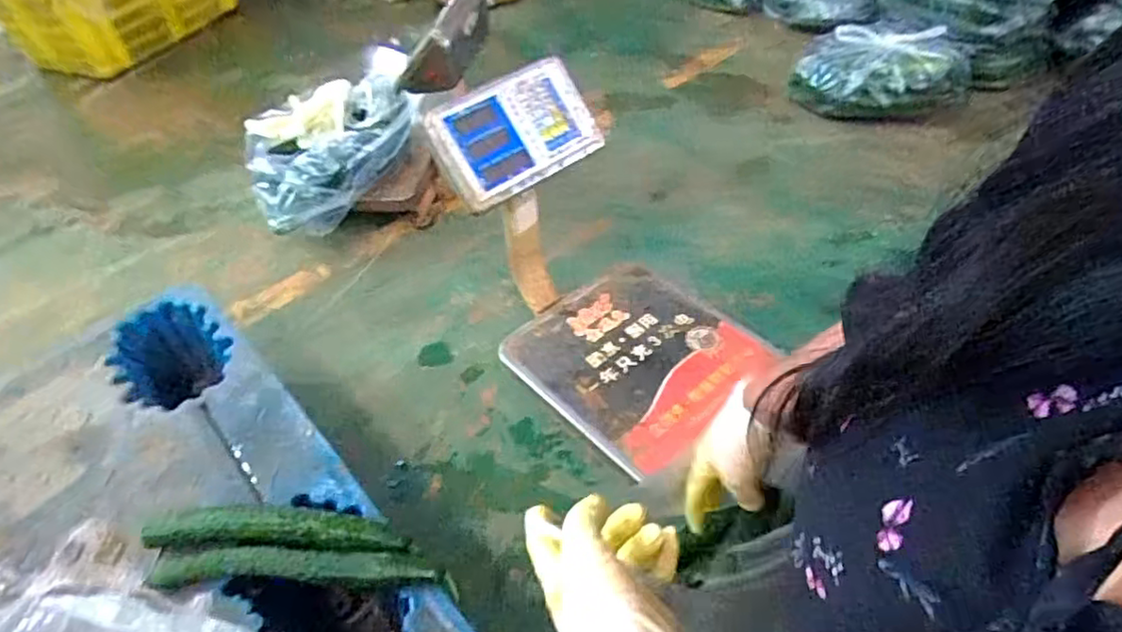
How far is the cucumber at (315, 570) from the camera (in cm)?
65.9
